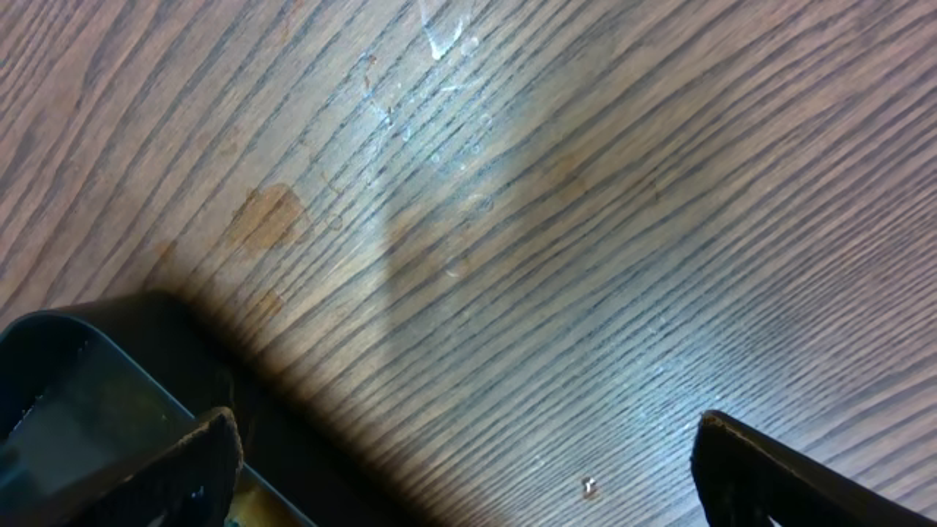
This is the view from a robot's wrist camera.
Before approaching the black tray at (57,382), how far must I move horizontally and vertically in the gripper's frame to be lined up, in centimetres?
17.8 to the left; 6.2 down
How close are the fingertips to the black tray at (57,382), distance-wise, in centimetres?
21.0
